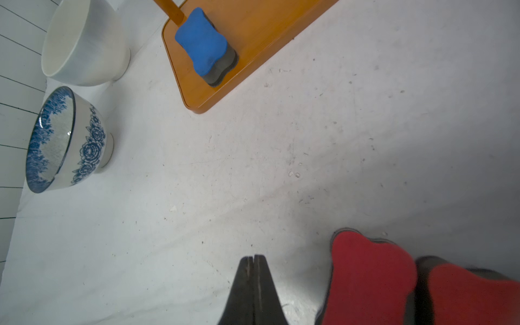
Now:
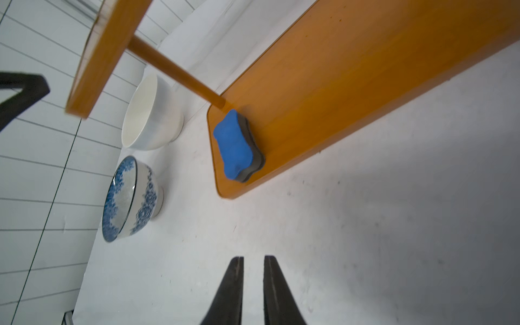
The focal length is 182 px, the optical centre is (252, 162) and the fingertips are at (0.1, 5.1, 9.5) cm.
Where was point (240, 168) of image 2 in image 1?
[213, 60]
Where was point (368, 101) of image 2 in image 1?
out of view
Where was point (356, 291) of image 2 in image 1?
[337, 142]
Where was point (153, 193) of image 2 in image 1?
[100, 129]
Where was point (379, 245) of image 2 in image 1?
[353, 98]
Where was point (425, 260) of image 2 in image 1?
[392, 95]
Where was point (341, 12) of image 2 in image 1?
out of view
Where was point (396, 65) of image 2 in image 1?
out of view
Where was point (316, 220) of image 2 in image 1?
[296, 99]
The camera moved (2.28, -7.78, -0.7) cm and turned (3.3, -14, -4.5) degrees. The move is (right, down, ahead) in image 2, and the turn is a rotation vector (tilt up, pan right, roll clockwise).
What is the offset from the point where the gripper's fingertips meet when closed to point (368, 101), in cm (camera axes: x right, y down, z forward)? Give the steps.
Match in image 1: out of view, so can't triangulate
Depth ≈ 13.2 cm
Right of the camera ≈ 8.4 cm
Down from the camera ≈ -4.1 cm
Offset = (right, down, depth) - fingertips = (8.4, -4.1, 13.2) - (0.1, 5.1, 9.5) = (8.3, -9.2, 3.7) cm
Would closing now pinch that exact spot? no
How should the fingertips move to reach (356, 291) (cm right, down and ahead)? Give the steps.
Match in image 1: (337, 142)
Lens distortion: small
With the camera's turn undone = (337, 142) rotated by (-3.3, 14, 4.5) degrees = (400, 160)
Shift in y = 160 - 291 = -131 px
Pixels from centre = 160 - 162 = -2 px
Depth = (focal length * move down - pixels from centre * move ahead) / shift = (182 * (-7.78) - (-2) * (-0.7)) / (-131) = (-1415.96 - 1.4) / (-131) = -1417.36 / (-131) = 10.8 cm
Right of the camera ≈ 6.1 cm
Down from the camera ≈ 7.1 cm
Offset = (right, down, depth) - fingertips = (6.1, 7.1, 10.8) - (0.1, 5.1, 9.5) = (6.0, 2.0, 1.3) cm
Would closing now pinch that exact spot? no
